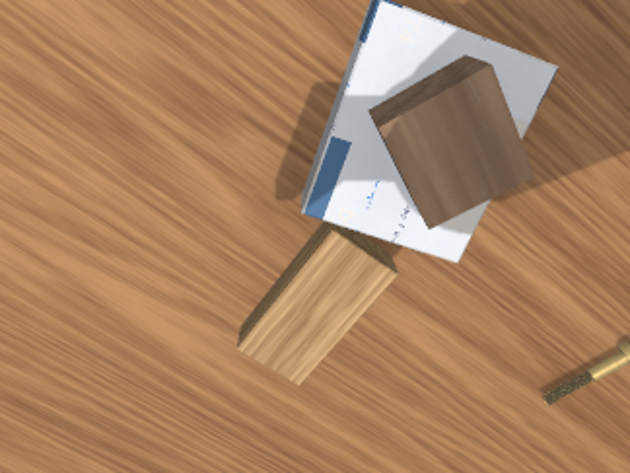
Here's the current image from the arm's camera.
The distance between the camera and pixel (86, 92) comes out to 20.1 centimetres.
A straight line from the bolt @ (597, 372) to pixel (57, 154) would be 23.9 centimetres long.
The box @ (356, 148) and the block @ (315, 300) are 6.0 centimetres apart.
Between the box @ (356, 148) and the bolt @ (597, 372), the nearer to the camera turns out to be the box.
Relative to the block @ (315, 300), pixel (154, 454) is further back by 5.1 centimetres.
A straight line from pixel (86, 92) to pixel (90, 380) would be 12.7 centimetres long.
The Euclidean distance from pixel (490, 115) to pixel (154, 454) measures 21.7 centimetres.
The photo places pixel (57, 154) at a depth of 20.9 centimetres.
